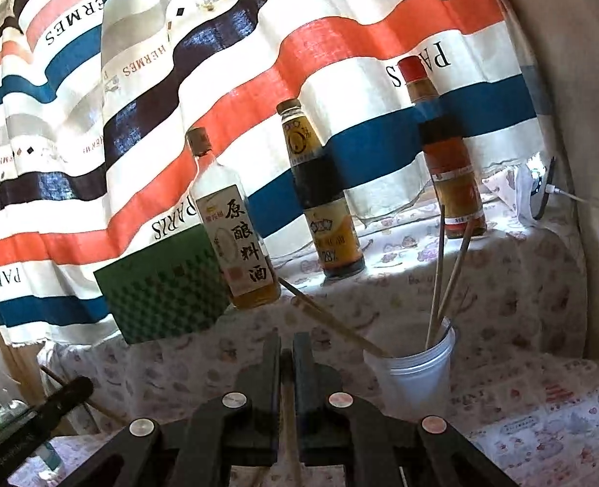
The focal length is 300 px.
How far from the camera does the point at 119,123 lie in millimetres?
384

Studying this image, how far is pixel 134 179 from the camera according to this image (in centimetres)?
42.6

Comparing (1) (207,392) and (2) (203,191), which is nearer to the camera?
(2) (203,191)

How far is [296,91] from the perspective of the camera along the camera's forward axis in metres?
0.357

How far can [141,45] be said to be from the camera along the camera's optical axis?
1.212 ft

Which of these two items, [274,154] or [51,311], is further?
[51,311]

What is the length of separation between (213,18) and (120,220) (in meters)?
0.365

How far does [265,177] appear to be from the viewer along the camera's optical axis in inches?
16.07

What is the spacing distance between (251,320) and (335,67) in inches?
12.92

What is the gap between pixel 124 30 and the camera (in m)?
0.344

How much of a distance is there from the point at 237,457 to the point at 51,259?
618 mm

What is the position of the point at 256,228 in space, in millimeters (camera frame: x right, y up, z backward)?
(-57, 20, -396)

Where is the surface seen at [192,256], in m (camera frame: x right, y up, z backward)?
(-0.143, -0.017, -0.386)

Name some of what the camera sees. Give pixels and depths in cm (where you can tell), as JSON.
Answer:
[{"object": "cup", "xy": [418, 378], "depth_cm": 24.4}, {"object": "wooden stick", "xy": [288, 422]}]

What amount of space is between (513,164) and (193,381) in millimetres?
558

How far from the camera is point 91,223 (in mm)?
477

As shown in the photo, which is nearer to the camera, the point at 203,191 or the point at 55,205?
the point at 203,191

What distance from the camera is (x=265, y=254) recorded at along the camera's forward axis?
402 mm
